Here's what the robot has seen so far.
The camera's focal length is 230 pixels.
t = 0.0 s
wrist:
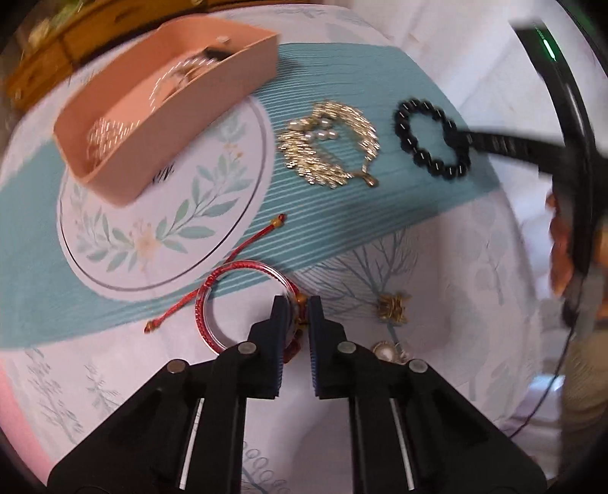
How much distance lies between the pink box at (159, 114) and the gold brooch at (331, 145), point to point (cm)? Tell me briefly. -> Best guess: 11.9 centimeters.
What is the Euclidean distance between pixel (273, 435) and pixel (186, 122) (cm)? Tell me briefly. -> Roughly 21.3 centimeters in a straight line.
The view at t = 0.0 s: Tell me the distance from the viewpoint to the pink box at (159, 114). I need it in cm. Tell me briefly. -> Maybe 10.7 centimeters.
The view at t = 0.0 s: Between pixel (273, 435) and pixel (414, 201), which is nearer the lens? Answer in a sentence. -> It's pixel (273, 435).
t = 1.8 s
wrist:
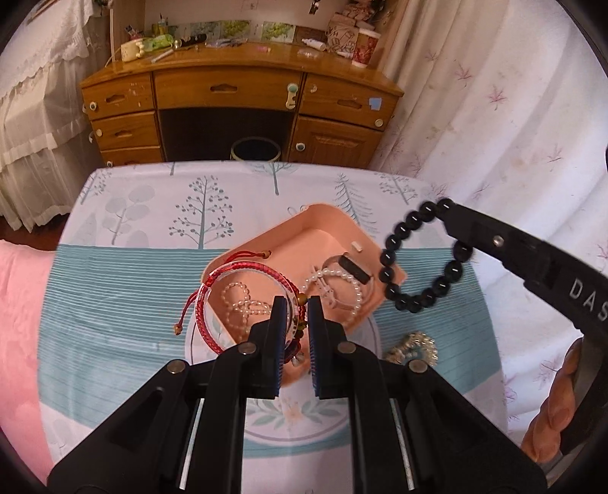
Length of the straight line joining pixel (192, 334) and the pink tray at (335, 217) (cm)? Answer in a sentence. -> My estimate is 20.5 centimeters.
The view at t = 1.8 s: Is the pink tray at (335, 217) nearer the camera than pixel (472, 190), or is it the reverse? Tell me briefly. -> The pink tray at (335, 217), by the look of it.
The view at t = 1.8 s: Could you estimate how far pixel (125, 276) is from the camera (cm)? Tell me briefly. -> Approximately 21.6 centimeters.
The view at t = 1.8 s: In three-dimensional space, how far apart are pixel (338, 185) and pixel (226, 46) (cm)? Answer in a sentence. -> I get 79.2 centimeters.
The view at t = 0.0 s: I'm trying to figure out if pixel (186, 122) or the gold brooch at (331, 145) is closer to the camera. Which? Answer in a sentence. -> It looks like pixel (186, 122) is nearer.
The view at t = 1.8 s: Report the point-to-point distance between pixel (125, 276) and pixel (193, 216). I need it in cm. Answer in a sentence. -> My estimate is 11.7 centimeters.
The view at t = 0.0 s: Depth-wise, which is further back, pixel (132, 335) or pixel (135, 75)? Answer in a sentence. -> I think pixel (135, 75).
